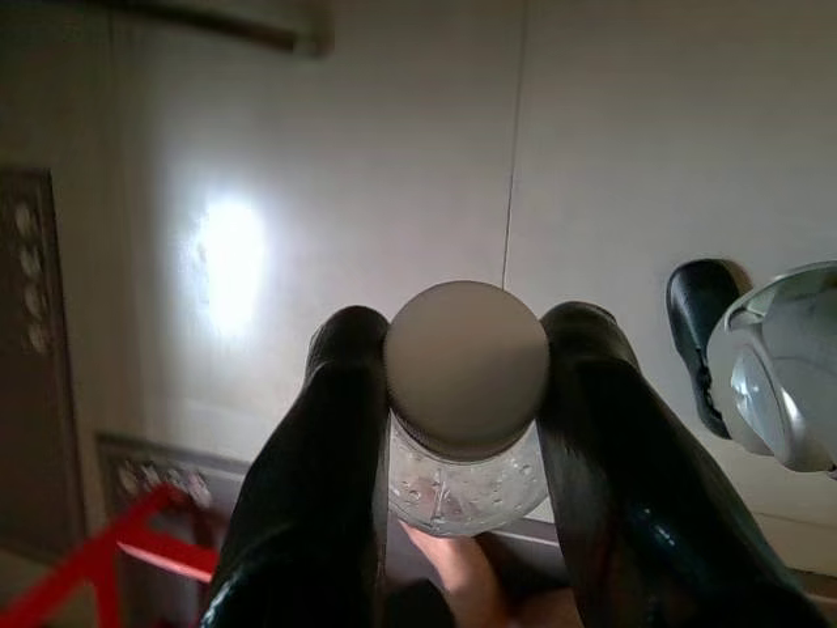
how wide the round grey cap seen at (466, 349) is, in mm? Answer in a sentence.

The true width of the round grey cap seen at (466, 349) is 25 millimeters.

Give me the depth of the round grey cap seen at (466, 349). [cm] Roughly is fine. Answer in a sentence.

In this image, the depth of the round grey cap seen at (466, 349) is roughly 9 centimeters.

